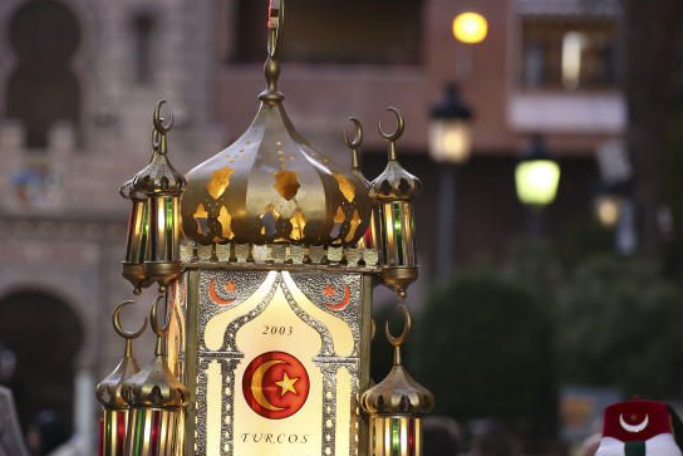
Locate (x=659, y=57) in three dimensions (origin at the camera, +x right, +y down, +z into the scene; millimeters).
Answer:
(3084, -1654, 45562)

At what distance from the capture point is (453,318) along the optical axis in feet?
159

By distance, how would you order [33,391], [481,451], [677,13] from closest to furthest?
[481,451] < [677,13] < [33,391]

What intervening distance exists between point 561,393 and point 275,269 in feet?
114

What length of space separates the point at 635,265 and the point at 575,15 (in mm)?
32545

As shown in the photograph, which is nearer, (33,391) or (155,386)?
(155,386)

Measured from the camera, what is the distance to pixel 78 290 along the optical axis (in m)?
73.5

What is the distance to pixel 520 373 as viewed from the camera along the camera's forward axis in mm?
48045

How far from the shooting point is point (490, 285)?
48.5 meters

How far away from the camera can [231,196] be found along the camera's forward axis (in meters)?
11.8

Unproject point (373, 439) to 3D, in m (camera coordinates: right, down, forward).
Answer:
(0.08, 0.53, 11.75)

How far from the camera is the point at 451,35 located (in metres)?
77.8

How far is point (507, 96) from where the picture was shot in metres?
78.4

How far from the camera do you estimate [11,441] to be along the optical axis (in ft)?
62.4

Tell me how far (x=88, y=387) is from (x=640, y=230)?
21994mm

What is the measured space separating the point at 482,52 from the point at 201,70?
4716 millimetres

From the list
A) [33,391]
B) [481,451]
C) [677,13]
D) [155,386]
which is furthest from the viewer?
[33,391]

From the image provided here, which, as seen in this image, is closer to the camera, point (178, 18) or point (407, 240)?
point (407, 240)

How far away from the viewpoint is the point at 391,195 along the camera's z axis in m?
12.0

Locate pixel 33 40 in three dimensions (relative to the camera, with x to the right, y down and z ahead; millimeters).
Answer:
(-5135, -3117, 78186)

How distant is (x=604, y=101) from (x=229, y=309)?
66.7 metres

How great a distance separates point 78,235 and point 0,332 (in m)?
2.18

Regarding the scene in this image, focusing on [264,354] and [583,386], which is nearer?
[264,354]
